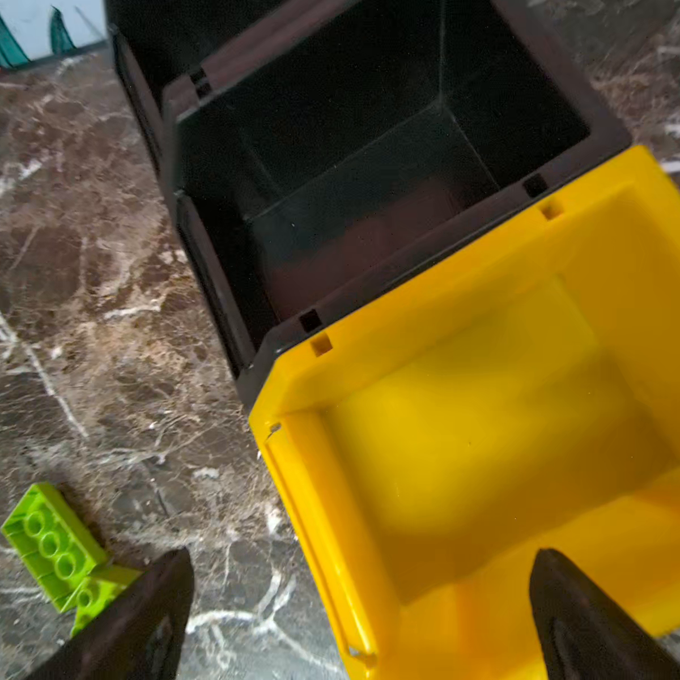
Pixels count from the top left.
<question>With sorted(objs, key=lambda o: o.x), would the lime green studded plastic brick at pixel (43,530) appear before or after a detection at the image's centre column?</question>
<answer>Before.</answer>
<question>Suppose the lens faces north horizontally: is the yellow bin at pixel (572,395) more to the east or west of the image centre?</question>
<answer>East.</answer>
